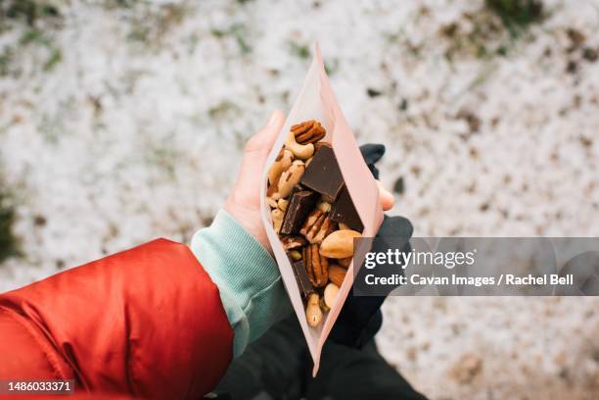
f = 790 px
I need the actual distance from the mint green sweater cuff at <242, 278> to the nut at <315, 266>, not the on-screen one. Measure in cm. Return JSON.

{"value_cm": 5}

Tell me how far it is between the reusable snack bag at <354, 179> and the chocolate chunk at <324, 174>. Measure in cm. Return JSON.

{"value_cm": 2}

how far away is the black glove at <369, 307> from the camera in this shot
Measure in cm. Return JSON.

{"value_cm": 48}

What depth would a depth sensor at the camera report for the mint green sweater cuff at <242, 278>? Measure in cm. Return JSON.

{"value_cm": 45}

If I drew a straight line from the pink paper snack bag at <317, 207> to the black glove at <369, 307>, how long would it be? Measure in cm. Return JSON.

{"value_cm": 8}

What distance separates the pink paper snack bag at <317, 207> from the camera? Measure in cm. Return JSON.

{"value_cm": 43}

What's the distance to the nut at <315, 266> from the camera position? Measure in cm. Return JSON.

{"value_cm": 42}

